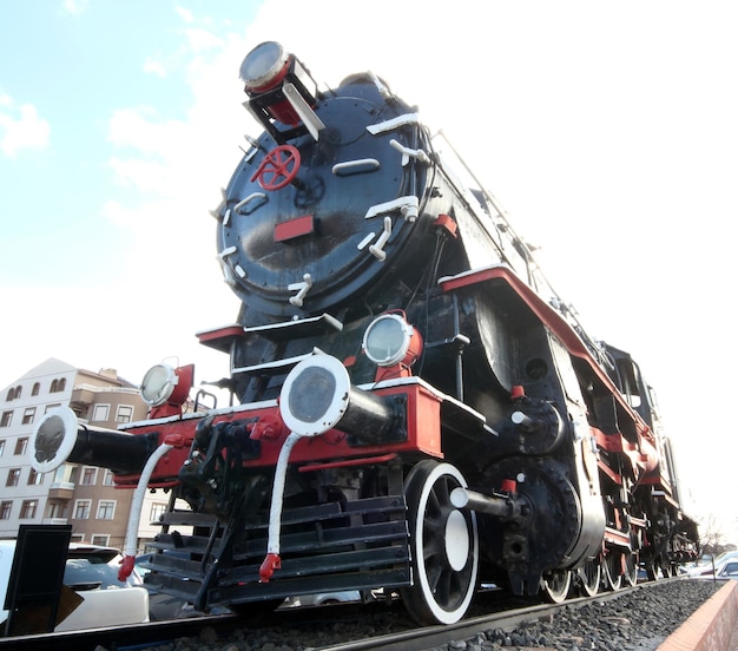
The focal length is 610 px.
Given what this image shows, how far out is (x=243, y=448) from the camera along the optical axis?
9.82ft

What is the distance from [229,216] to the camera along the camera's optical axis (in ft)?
15.6

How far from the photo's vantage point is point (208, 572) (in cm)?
281

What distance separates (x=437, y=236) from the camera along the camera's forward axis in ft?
12.8

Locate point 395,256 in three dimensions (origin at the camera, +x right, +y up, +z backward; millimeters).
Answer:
(162, 422, -3736)

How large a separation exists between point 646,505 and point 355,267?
6161 millimetres

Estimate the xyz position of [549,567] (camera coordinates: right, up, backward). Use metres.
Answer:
(1.04, -1.40, -3.53)

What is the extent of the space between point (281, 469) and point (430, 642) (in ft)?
3.09

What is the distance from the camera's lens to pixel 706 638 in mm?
3104

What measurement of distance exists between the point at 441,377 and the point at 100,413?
26570 millimetres

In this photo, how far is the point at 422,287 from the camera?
3.96 m

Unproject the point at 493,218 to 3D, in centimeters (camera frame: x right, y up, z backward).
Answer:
(113, 97, -554)

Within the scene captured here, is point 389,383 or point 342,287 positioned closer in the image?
point 389,383

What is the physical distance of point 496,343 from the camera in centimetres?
393

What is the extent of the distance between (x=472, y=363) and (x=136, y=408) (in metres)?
25.7

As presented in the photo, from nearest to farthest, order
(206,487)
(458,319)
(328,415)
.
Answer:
(328,415)
(206,487)
(458,319)

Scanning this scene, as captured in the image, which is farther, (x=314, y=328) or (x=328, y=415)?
(x=314, y=328)

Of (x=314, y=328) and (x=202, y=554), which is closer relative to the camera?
(x=202, y=554)

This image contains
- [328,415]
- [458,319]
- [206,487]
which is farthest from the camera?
[458,319]

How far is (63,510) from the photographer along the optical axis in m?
25.5

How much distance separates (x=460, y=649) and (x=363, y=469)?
0.96m

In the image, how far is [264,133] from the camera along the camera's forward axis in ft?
16.4

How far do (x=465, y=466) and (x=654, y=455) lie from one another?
495 cm
